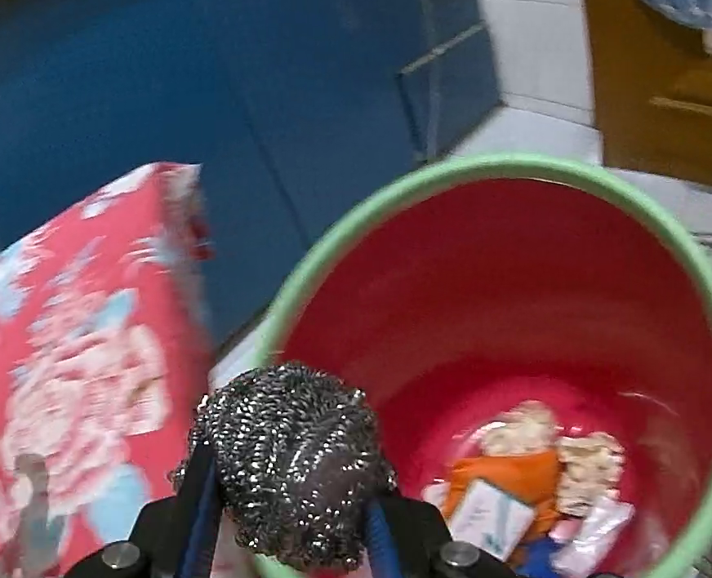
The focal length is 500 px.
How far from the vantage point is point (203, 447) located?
0.110 metres

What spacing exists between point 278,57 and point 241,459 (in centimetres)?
85.1

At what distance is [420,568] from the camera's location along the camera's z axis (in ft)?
0.245

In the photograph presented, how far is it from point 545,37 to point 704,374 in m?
1.216

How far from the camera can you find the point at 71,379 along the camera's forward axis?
9.37 inches

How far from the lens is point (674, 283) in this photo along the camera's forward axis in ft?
0.688

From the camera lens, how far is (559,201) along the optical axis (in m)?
0.255

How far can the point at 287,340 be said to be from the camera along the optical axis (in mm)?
277

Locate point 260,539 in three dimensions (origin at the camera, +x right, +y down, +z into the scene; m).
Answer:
(-0.020, 0.054, 0.097)

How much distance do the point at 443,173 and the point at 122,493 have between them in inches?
9.01

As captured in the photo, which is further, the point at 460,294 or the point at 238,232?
the point at 238,232

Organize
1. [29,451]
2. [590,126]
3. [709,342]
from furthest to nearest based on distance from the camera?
1. [590,126]
2. [29,451]
3. [709,342]

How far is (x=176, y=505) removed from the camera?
0.086 m

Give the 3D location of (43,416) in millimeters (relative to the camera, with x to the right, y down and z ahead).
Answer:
(-166, 66, 224)

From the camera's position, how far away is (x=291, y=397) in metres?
0.109

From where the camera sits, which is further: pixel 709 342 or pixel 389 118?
pixel 389 118

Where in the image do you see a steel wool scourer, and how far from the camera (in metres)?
(295,456), 0.099 metres

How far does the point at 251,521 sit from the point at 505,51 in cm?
141.1
